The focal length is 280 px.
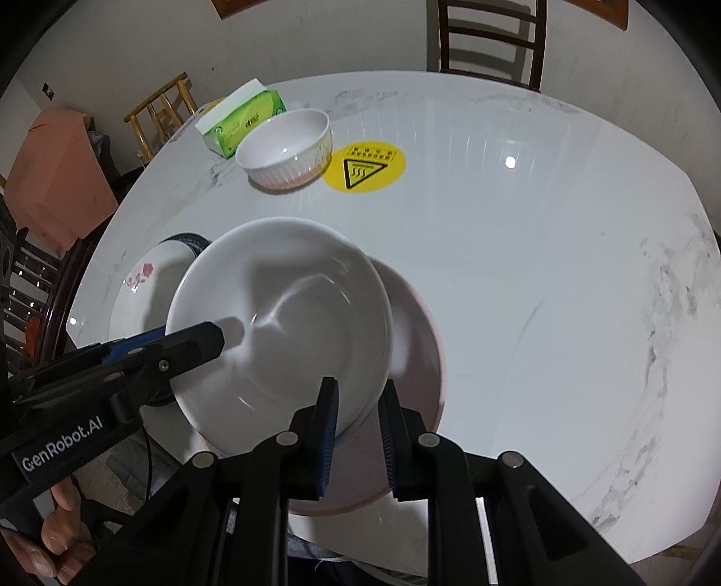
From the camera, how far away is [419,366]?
130 mm

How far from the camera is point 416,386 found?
13.0 cm

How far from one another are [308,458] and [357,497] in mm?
66

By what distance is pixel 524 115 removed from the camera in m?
0.287

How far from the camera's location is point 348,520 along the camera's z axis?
0.172 metres

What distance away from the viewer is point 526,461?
0.200 feet

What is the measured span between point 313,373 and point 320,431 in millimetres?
82

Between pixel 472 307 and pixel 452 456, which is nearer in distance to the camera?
pixel 452 456

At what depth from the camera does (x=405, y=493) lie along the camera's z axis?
0.064 metres

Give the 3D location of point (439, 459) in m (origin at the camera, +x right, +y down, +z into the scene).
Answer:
(0.023, 0.041, 0.067)

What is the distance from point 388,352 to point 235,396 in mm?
95

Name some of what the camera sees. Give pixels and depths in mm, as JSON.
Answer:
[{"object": "white bowl", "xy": [289, 316], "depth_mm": 167}]

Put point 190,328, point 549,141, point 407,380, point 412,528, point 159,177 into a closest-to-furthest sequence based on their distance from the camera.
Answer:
point 190,328, point 407,380, point 412,528, point 549,141, point 159,177

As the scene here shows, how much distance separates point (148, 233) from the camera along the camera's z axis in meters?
0.353

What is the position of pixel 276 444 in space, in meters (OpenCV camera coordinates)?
(-0.024, 0.039, 0.074)

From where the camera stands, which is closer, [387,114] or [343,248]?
[343,248]

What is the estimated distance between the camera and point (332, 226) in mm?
267

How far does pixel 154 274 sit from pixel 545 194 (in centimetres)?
47.1
